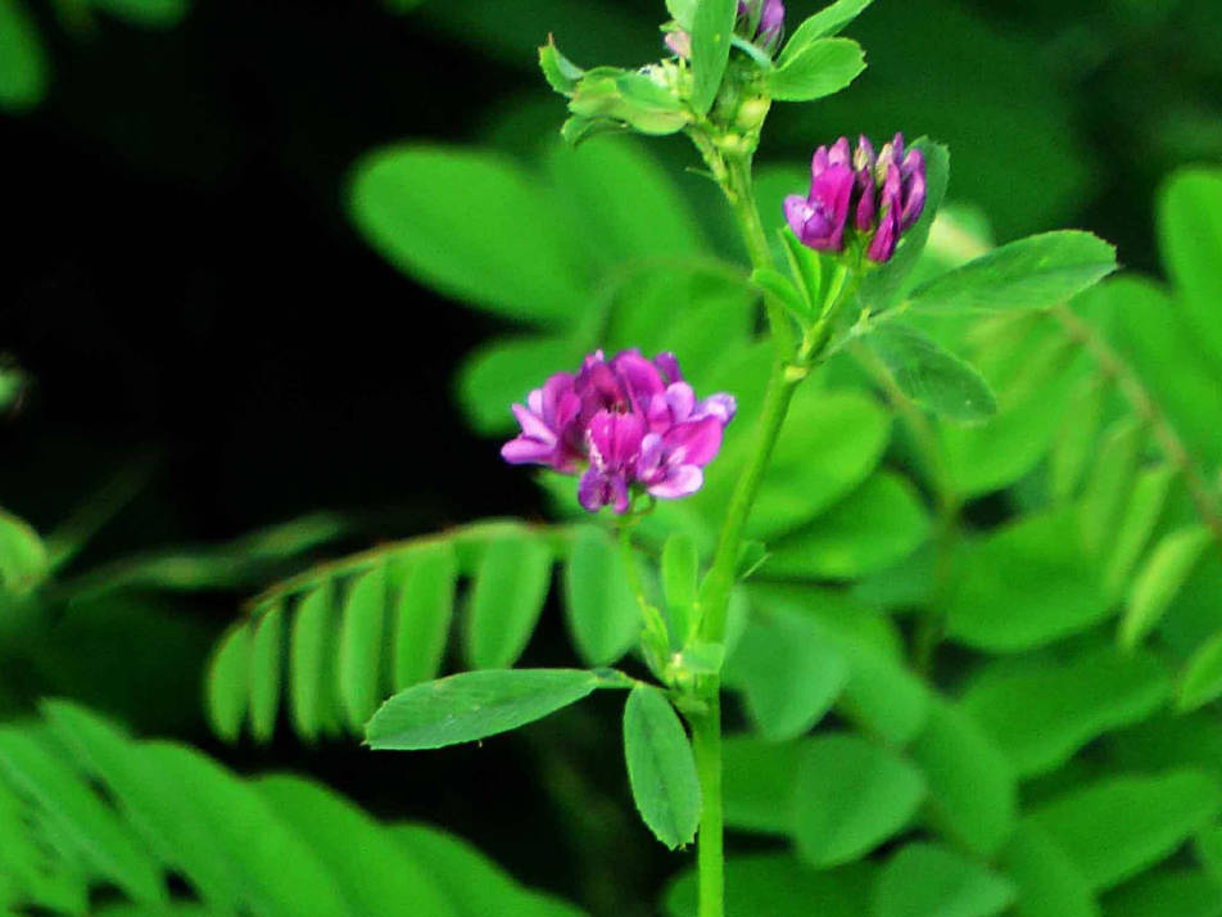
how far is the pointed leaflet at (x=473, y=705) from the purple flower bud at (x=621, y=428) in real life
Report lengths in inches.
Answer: 1.2 in.
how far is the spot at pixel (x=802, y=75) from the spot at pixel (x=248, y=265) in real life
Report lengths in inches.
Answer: 12.1 in.
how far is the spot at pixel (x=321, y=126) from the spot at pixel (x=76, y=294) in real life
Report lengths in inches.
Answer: 2.3 in.
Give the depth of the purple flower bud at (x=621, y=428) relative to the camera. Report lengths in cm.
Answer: 25.0 cm.
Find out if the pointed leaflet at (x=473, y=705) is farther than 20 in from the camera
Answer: No.
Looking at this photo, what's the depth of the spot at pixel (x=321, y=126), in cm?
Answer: 54.1 cm.
